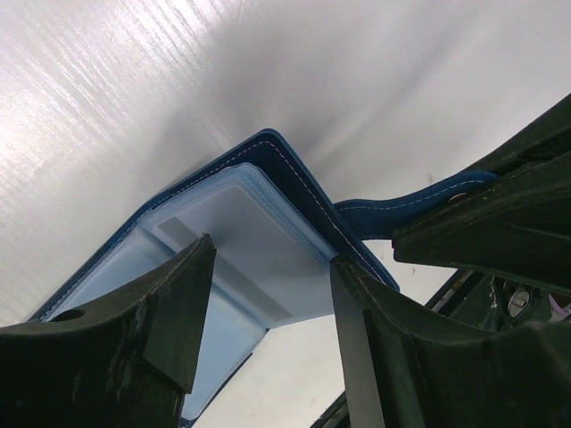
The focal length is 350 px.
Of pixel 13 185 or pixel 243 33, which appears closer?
pixel 13 185

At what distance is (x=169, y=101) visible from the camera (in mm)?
155

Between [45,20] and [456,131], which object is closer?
[45,20]

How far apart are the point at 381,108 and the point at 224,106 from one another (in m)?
0.096

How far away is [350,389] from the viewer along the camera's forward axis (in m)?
0.103

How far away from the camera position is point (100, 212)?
153mm

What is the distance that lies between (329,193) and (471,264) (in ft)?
0.322

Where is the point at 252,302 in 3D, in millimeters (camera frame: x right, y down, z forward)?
(-18, 43, 179)

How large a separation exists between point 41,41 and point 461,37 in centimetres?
23.0

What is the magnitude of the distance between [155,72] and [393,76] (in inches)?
5.25

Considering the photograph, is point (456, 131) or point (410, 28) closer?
point (410, 28)

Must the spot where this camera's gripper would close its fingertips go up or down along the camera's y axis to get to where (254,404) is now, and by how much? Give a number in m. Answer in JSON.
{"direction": "down", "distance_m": 0.098}

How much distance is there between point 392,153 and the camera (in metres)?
0.219

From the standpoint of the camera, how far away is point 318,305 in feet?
0.548

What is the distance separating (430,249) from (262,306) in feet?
0.308

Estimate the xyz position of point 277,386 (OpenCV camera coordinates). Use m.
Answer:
(-0.006, 0.108, 0.223)

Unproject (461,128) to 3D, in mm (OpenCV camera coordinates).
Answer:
(122, -63, 243)

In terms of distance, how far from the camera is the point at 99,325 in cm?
7.1

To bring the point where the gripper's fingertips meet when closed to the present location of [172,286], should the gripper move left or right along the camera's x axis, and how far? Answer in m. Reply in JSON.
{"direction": "left", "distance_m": 0.027}

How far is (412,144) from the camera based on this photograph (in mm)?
225

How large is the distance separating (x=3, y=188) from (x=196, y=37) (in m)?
0.101

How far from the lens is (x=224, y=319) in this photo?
18.2 centimetres

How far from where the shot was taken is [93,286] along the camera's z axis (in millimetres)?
151

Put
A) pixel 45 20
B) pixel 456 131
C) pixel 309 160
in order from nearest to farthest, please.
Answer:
1. pixel 45 20
2. pixel 309 160
3. pixel 456 131

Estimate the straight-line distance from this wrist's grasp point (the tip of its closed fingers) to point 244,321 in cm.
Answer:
5.6

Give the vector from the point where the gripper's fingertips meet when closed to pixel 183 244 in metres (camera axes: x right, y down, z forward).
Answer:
(-0.040, -0.007, 0.005)

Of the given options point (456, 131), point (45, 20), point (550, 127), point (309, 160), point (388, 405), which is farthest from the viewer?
point (456, 131)
